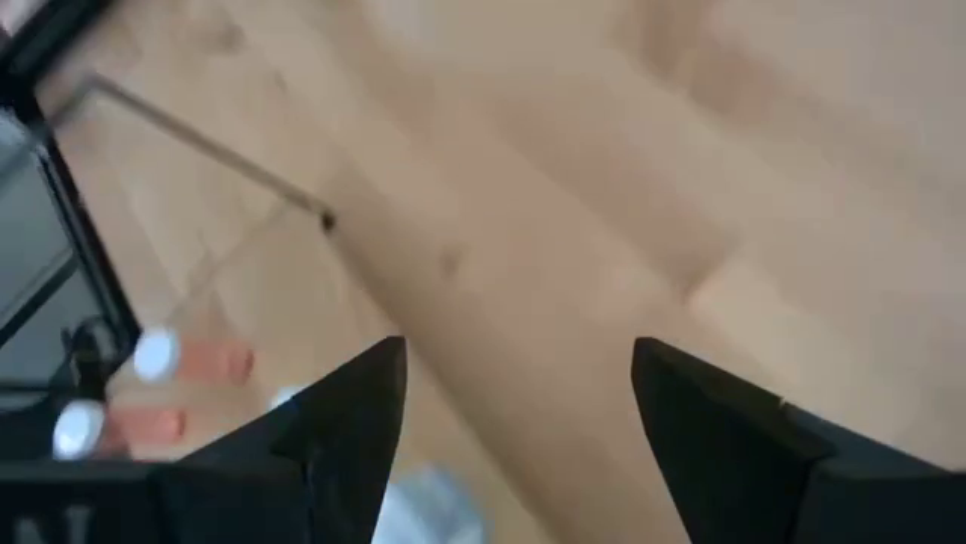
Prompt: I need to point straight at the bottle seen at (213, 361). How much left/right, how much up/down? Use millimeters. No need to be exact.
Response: left by 171 mm, then down by 95 mm

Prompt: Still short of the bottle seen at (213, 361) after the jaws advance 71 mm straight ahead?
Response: yep

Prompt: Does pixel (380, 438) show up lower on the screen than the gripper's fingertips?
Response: yep

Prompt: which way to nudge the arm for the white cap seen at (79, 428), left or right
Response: left

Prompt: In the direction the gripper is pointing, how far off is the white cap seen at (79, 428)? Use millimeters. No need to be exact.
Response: 120 mm

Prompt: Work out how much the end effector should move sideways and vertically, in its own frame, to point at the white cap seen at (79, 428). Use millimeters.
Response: left by 231 mm, then down by 116 mm

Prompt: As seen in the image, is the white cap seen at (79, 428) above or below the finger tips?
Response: below

